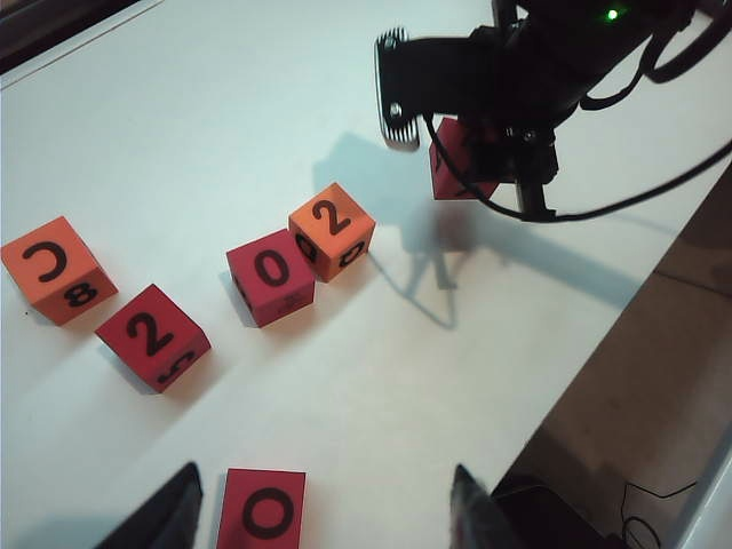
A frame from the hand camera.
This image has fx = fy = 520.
Distance between end-effector fingertips and the orange cube at x=49, y=262, in inches? Roughly is fine. Digits only.
Answer:
14
